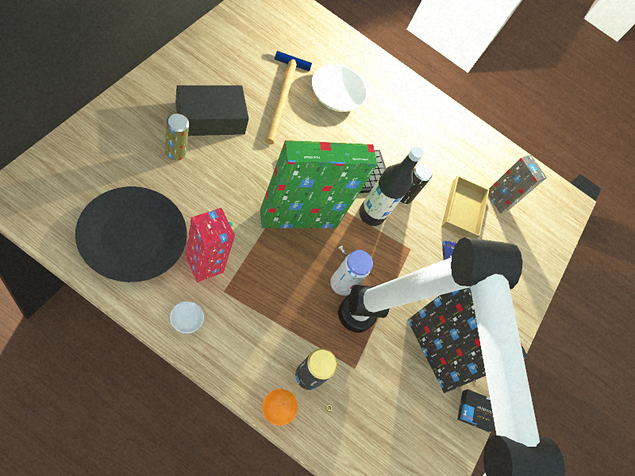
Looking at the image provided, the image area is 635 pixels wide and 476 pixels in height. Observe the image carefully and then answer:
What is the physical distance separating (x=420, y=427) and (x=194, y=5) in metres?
1.28

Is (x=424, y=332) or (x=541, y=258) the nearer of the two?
(x=424, y=332)

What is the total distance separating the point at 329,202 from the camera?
1.36 metres

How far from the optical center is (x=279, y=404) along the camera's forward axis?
1.20 meters

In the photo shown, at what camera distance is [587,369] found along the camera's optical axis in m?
2.54

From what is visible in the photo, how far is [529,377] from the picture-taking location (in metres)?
2.44

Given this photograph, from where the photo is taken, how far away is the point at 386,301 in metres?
1.17

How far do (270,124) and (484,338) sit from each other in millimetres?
964

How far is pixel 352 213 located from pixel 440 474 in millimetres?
674

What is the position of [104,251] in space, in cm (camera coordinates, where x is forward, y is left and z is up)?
(130.9, 48.9, -3.2)

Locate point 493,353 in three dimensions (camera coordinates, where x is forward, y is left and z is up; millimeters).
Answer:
(784, -242, -159)

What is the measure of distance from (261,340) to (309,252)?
0.26 m

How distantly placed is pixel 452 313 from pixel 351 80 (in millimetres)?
809

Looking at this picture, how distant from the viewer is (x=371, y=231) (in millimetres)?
1526

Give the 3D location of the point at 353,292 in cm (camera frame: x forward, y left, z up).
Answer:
(132.0, -8.4, -12.6)

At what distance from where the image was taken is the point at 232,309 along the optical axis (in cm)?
133.4

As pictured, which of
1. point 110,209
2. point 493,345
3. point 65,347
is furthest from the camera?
point 65,347

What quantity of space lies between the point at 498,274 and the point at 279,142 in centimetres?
90.3

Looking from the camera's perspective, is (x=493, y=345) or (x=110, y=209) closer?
(x=493, y=345)

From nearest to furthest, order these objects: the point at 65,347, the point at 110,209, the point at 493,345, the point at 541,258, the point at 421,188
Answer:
the point at 493,345
the point at 110,209
the point at 421,188
the point at 541,258
the point at 65,347

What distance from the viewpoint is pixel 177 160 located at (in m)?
1.46

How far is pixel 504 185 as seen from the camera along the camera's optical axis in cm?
161.8
